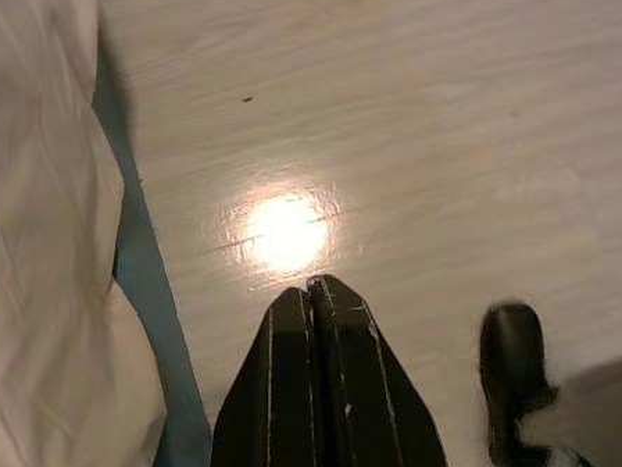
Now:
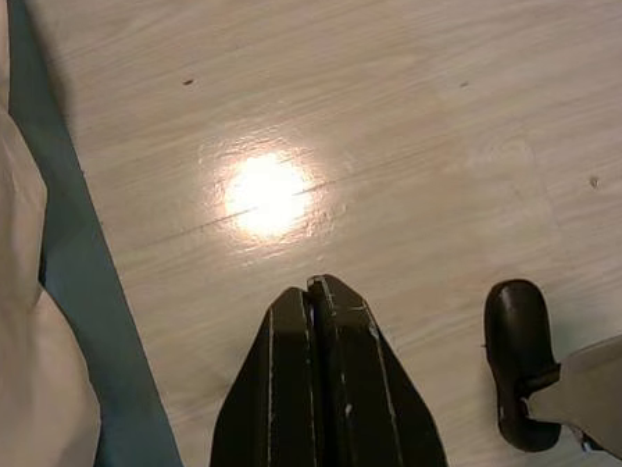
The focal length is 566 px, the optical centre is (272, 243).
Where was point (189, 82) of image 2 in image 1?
[248, 99]
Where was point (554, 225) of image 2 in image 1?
[602, 255]
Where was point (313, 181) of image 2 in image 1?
[358, 201]
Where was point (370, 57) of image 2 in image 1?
[423, 84]
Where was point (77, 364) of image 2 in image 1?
[146, 355]
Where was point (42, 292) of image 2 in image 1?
[113, 284]
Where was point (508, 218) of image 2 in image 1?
[556, 246]
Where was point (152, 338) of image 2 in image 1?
[198, 347]
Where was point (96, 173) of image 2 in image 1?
[153, 182]
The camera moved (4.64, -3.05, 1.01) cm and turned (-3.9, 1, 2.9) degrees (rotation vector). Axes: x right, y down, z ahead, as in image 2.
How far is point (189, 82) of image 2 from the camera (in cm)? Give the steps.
Match in image 1: (248, 99)
Lens distortion: small
Without the rotation = (248, 99) rotated by (3.9, -1, -2.9) degrees = (229, 59)
Parallax in x = 229 - 189 = 40 px
Pixels from centre = 229 - 272 = -43 px
Depth = (focal length * move right - pixels from centre * move ahead) / parallax = (566 * 4.64 - (-43) * 1.01) / 40 = (2626.24 - (-43.43)) / 40 = 2669.67 / 40 = 66.7 cm
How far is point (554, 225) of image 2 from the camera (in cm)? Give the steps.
Match in image 1: (602, 255)
Lens distortion: small
Without the rotation = (602, 255) rotated by (3.9, -1, -2.9) degrees = (589, 200)
Parallax in x = 589 - 554 = 35 px
Pixels from centre = 589 - 272 = 317 px
Depth = (focal length * move right - pixels from centre * move ahead) / parallax = (566 * 4.64 - 317 * 1.01) / 35 = (2626.24 - 320.17) / 35 = 2306.07 / 35 = 65.9 cm
